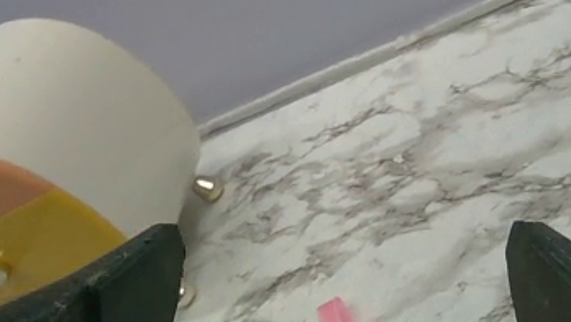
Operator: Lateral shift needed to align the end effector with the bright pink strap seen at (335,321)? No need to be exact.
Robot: left: 19 mm
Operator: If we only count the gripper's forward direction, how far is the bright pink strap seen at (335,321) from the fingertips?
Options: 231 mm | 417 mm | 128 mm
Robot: 128 mm
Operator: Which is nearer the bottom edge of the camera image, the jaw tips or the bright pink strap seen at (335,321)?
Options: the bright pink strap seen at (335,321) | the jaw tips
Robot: the bright pink strap seen at (335,321)
